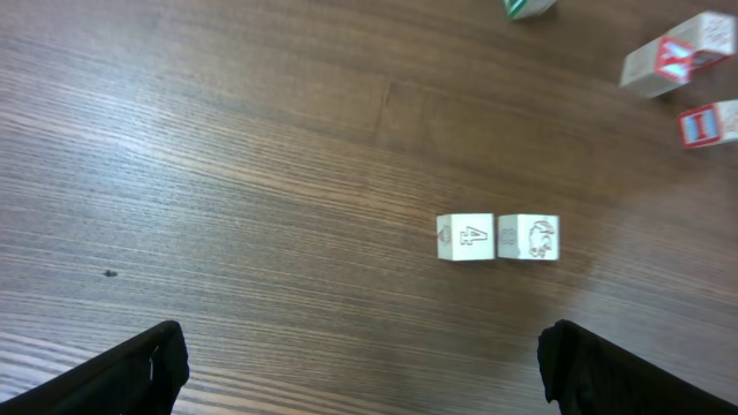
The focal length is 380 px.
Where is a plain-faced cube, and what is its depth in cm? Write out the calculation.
Location: (657, 69)
Edge pixels: (653, 97), (661, 36)
Span in pixels = sqrt((661 - 653)^2 + (97 - 36)^2) = 62 px
Real span ≈ 4.5 cm
Distance = focal length * real span / span in pixels = 380 * 4.5 / 62 = 27.6 cm
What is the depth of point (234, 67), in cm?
25.6
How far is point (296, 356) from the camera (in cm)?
24.8
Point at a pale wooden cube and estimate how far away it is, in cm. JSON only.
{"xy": [706, 30], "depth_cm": 28.4}
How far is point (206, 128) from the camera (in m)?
0.250
